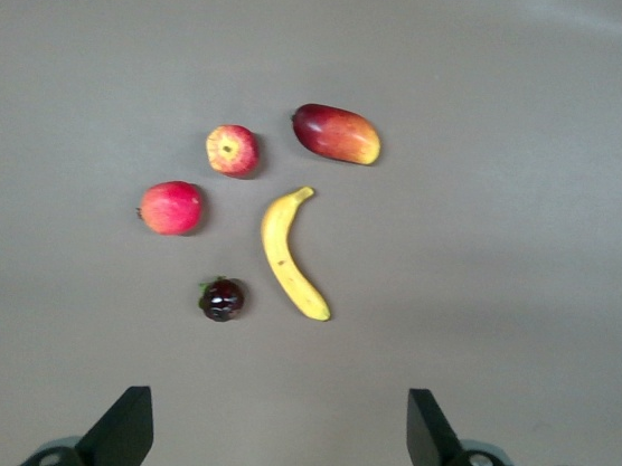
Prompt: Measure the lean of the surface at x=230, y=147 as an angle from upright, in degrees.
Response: 86

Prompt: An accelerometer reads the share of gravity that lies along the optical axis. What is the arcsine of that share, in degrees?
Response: 84

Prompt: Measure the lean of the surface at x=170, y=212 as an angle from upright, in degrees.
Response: 73

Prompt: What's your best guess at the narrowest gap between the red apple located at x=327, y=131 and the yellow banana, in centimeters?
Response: 4.7

